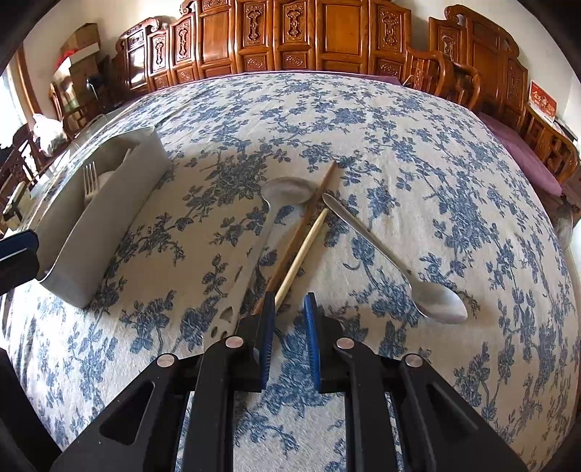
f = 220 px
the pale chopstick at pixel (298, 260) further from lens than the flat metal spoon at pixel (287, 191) no
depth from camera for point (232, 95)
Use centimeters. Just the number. 37.3
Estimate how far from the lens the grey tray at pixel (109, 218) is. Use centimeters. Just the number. 15.3
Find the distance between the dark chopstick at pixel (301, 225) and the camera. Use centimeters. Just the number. 16.9
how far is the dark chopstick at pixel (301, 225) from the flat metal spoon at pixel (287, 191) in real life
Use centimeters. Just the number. 4.0
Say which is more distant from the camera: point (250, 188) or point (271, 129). point (271, 129)
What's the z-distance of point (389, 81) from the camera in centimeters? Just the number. 73.3
